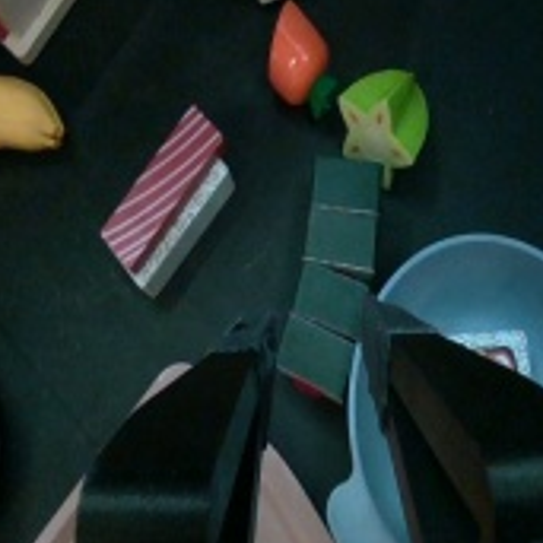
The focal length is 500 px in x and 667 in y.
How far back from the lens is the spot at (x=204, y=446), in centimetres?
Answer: It's roughly 8.0cm from the lens.
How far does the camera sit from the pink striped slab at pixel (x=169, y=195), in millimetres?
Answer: Depth: 284mm.
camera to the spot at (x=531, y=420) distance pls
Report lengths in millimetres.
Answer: Maybe 78mm.
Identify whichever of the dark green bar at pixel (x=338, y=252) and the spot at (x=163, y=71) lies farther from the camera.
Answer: It's the spot at (x=163, y=71).
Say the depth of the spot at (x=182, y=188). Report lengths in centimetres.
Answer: Roughly 28.4cm.
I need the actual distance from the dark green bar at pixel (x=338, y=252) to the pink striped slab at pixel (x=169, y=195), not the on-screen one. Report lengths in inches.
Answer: Close to 3.9in.
